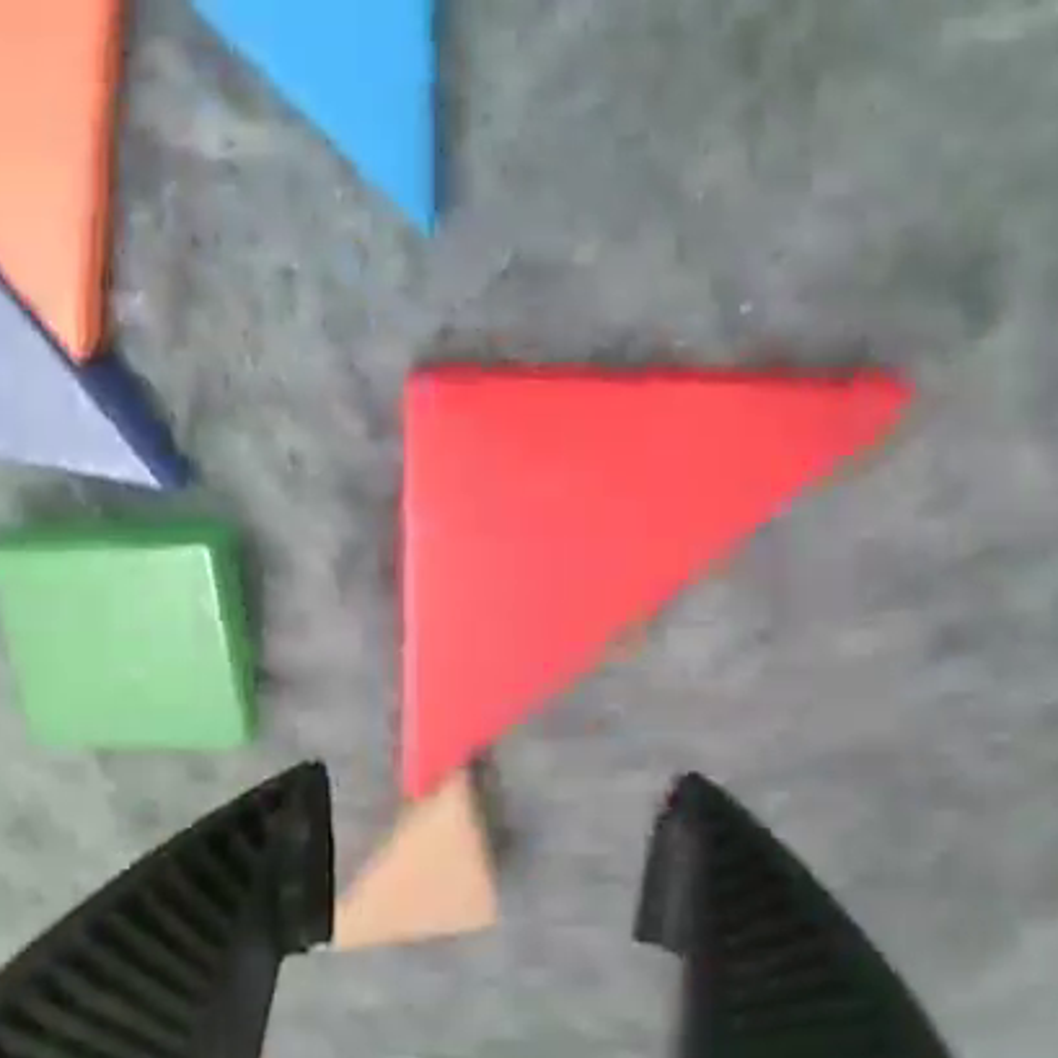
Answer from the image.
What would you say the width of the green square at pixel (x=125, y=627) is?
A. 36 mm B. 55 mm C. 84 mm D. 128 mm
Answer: A
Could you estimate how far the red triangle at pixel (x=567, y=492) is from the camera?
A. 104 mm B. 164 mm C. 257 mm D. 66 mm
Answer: B
